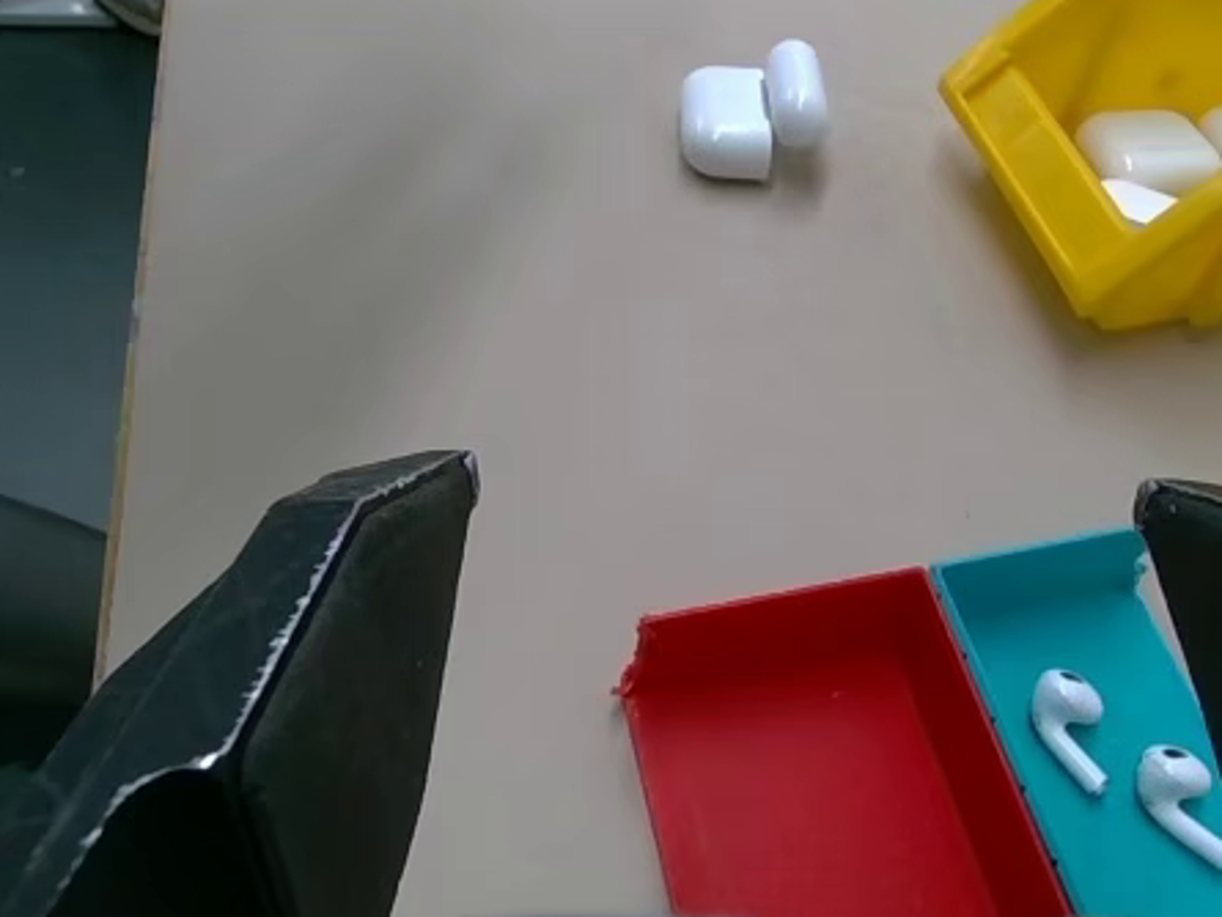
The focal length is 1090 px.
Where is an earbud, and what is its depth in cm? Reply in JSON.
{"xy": [1064, 698], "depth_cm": 25.2}
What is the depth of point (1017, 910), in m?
0.223
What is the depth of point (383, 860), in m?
0.074
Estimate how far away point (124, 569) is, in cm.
24.9
